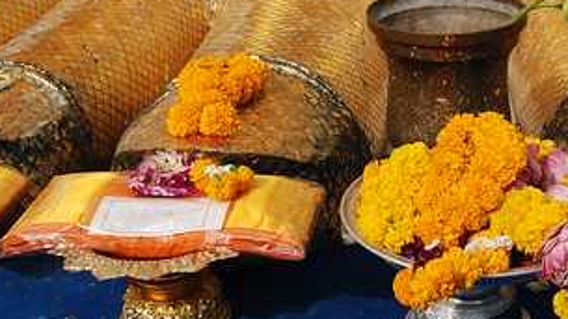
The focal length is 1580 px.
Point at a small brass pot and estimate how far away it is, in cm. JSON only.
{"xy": [444, 56], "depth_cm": 199.1}
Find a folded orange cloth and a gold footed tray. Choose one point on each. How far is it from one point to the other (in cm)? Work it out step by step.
Folded orange cloth: at (164, 221), depth ~ 191.8 cm
Gold footed tray: at (162, 299), depth ~ 195.2 cm
Difference across the image ~ 10.1 cm
Depth difference = 195.2 - 191.8 = 3.4 cm
Straight-line distance = sqrt(difference across the image**2 + depth difference**2) = sqrt(10.1**2 + 3.4**2) = 10.7 cm
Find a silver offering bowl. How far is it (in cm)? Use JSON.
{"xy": [462, 314], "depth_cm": 194.2}
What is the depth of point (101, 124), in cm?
221.9
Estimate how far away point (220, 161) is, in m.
2.020
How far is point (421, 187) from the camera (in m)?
1.894
